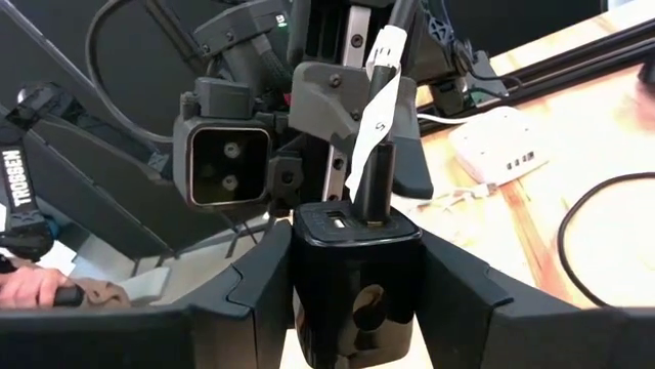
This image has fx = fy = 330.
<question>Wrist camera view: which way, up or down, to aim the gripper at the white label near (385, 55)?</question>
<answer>up</answer>
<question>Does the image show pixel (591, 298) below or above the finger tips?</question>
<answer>below</answer>
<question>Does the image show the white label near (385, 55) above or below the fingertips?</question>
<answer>above</answer>
